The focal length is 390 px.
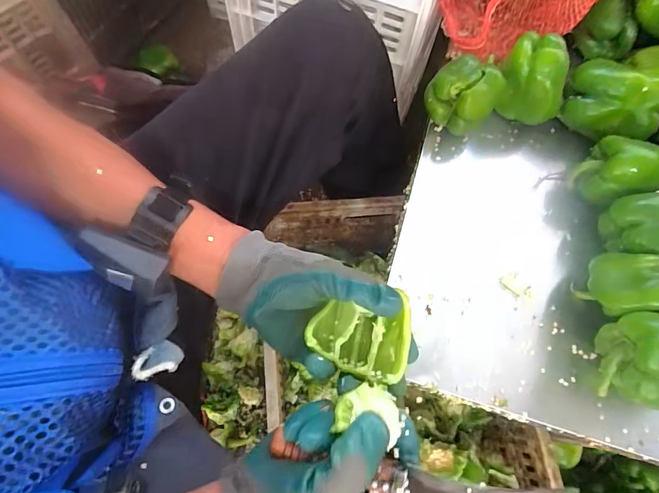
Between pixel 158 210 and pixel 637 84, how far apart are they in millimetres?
539

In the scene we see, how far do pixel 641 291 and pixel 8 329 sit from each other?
0.51 meters

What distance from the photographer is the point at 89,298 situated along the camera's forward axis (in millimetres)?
291

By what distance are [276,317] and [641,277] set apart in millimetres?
353

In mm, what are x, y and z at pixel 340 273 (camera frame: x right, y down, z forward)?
(9, 23, 323)

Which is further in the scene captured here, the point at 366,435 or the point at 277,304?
the point at 277,304

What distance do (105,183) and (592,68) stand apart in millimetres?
547

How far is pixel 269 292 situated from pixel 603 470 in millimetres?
686

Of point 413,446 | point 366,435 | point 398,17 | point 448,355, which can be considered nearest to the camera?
point 366,435

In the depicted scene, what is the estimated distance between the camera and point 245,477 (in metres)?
0.29

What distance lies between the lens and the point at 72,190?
309mm

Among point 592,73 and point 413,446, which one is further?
point 592,73

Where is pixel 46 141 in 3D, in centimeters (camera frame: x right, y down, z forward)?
(-21.3, -7.9, 29.7)

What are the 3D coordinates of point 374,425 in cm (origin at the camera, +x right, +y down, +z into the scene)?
(3.2, 12.7, 28.0)

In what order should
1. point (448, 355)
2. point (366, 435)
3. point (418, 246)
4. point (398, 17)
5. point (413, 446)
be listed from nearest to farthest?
point (366, 435), point (413, 446), point (448, 355), point (418, 246), point (398, 17)

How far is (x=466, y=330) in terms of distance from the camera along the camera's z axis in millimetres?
424

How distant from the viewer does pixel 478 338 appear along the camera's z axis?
16.60 inches

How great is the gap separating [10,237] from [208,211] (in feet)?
0.47

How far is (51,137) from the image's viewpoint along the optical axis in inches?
11.78

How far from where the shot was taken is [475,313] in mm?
430

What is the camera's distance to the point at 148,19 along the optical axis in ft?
3.30

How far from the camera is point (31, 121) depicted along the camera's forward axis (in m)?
0.29

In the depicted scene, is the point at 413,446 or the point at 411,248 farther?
the point at 411,248
